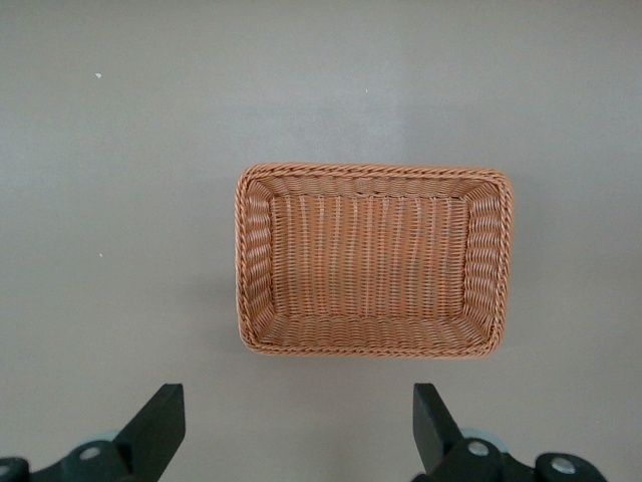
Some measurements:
How far does the arm still need to advance before the fingertips are even with the brown basket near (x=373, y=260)? Answer: 15.0 in
Determine the lateral and vertical displacement of the end effector required to align it with the brown basket in the gripper's own frame. Answer: Right by 3.1 in; up by 0.3 in
